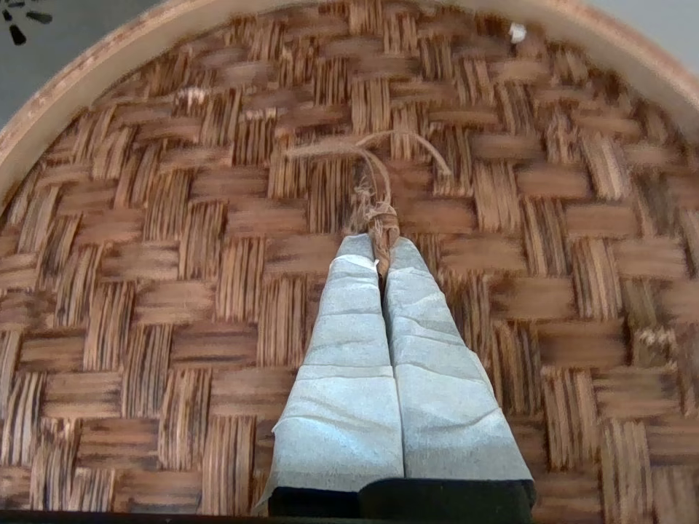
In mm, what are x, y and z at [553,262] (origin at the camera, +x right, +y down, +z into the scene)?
(59, 0, 138)

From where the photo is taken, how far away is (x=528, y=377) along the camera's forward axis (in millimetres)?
126

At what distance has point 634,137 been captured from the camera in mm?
154

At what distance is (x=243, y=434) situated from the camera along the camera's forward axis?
12.0cm

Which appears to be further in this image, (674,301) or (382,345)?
(674,301)

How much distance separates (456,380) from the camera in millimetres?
85

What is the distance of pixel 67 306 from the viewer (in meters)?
0.139

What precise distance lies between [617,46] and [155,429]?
189mm

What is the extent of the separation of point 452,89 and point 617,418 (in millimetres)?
114

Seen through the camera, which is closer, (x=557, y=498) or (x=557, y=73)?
(x=557, y=498)

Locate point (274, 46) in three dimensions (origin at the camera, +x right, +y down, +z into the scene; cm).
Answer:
(-2.9, -8.1, 17.7)

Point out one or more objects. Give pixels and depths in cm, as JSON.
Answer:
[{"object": "lid", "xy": [174, 291], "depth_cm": 13.7}]

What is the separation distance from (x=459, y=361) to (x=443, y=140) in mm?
90

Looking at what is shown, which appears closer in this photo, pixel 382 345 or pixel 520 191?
pixel 382 345

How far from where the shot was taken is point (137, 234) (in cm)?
14.7

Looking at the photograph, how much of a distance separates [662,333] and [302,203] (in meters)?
0.109

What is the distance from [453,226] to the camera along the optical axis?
5.66 inches

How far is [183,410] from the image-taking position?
12.4 cm
